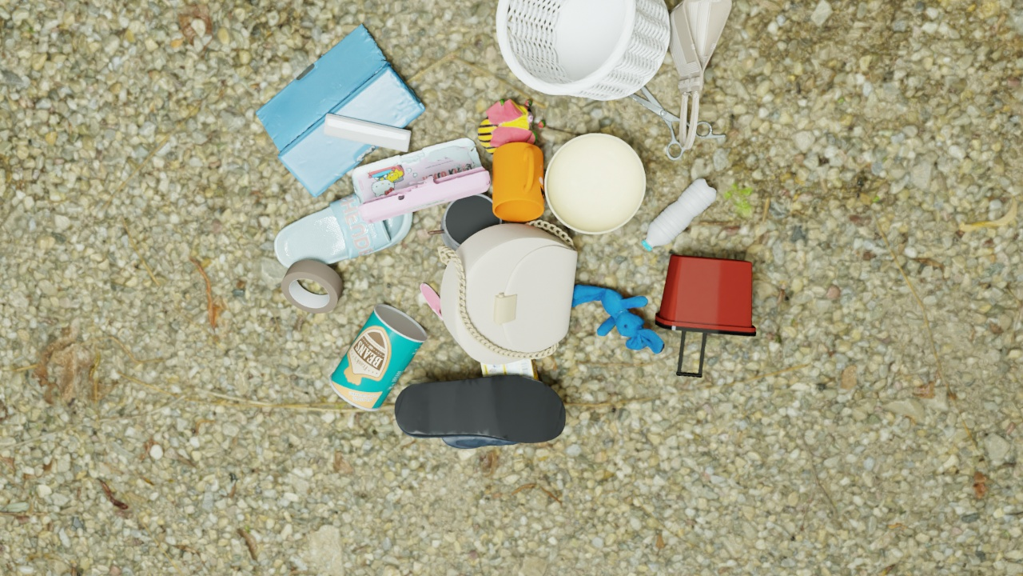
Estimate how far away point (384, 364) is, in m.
1.148
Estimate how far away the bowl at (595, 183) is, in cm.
113.0
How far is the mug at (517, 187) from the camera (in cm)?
110.1
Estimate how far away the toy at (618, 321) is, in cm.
117.6
